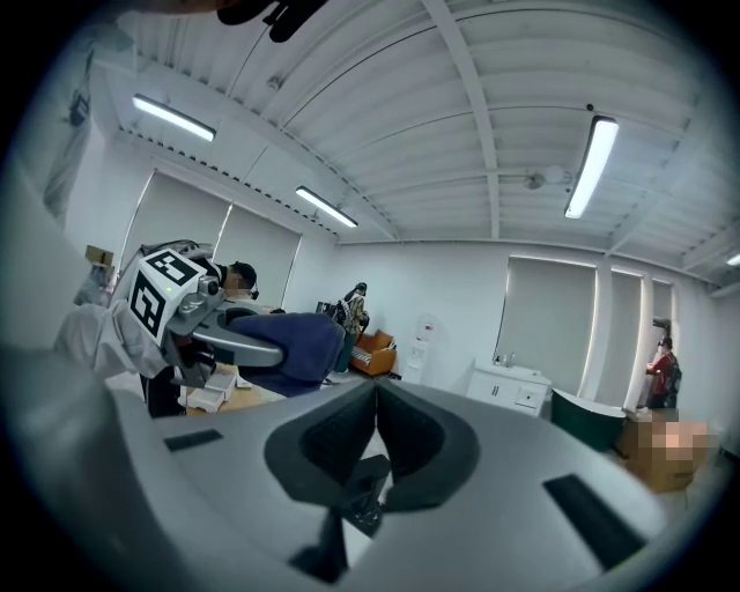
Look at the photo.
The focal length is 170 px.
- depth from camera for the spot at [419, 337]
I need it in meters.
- It's roughly 2.721 m from the lens.
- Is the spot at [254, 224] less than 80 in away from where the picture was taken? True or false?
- false
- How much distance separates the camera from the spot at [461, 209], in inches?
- Around 85.4 in.
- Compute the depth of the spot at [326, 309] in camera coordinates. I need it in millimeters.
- The spot at [326, 309] sits about 3865 mm away.
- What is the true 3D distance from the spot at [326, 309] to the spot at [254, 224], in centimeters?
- About 237.9 cm, straight-line.
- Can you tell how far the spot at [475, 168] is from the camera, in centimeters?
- It's about 139.9 cm away.
